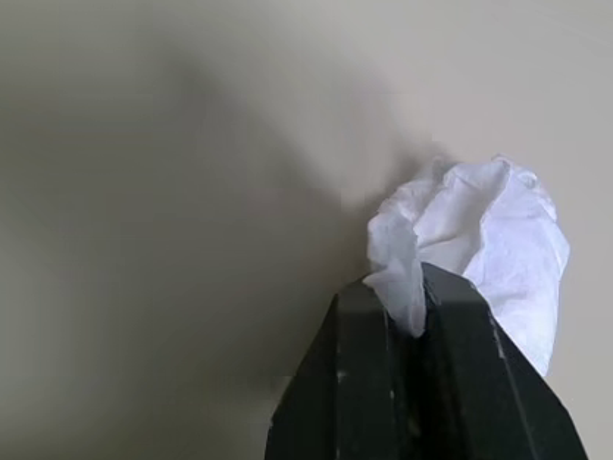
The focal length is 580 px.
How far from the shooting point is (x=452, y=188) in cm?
10.6

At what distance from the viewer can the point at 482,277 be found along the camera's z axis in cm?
10.0

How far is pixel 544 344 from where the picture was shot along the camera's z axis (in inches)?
4.05

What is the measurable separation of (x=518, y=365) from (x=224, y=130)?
0.215ft

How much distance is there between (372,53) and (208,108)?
0.148ft

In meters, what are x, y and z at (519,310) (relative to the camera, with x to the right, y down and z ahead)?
(0.038, 0.014, 0.102)

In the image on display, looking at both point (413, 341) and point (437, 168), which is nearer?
point (413, 341)

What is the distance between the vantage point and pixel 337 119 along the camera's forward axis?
0.121m

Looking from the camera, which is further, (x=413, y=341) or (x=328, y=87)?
(x=328, y=87)

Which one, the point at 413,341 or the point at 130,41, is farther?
the point at 130,41

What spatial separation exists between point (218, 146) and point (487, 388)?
0.064m

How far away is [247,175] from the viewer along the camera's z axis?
0.347 ft

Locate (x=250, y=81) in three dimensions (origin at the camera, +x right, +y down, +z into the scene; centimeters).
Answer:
(-1.1, -2.8, 11.3)

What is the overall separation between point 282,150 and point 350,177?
0.62 inches

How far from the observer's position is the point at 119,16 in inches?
4.08

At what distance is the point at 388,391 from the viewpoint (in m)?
0.063

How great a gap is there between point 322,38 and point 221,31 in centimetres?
2.3

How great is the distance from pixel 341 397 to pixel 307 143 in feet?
0.208

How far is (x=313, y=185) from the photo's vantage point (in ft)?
0.370

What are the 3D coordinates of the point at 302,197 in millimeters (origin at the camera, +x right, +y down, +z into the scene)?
(-1, -6, 110)

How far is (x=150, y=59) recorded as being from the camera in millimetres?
104
